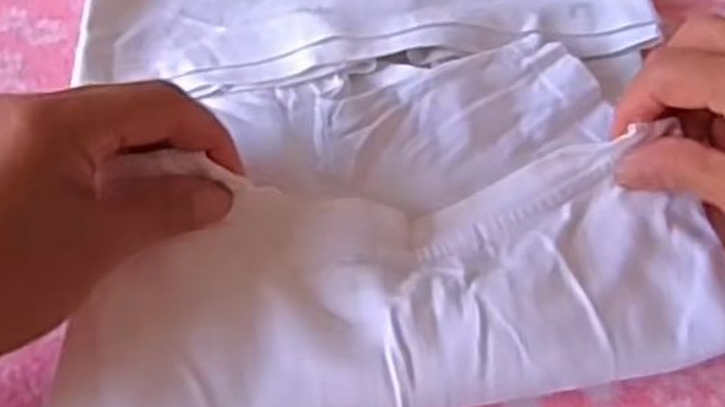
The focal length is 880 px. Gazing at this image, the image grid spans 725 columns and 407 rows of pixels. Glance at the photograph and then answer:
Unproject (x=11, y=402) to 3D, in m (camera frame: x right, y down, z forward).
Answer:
(-0.118, 0.067, 0.328)

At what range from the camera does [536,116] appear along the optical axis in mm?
375

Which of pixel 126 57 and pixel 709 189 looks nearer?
pixel 709 189

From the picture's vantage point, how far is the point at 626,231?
1.100 ft

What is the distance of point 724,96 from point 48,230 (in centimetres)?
23.0

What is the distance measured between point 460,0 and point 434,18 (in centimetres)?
2.6

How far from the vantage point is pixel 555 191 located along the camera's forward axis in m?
0.346

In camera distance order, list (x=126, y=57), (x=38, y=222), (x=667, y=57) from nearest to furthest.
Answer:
1. (x=38, y=222)
2. (x=667, y=57)
3. (x=126, y=57)

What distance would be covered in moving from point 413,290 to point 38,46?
0.223m

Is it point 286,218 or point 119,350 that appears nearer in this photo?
point 119,350

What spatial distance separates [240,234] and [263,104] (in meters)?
0.077

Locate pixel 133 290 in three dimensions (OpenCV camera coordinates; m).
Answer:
(-0.077, 0.029, 0.321)

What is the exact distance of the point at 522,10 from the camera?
406 millimetres

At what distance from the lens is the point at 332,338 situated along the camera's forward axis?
306 mm

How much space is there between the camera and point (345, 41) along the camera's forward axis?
0.388 meters

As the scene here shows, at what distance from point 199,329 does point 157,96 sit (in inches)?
3.18

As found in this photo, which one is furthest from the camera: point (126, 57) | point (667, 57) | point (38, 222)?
point (126, 57)

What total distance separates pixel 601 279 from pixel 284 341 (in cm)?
11.5

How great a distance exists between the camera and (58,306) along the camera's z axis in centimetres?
29.8

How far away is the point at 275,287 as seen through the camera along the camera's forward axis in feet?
1.055

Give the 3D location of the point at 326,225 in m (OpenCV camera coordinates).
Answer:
(-0.012, 0.008, 0.335)

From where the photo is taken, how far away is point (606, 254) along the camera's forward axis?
327 millimetres

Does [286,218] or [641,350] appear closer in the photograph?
[641,350]
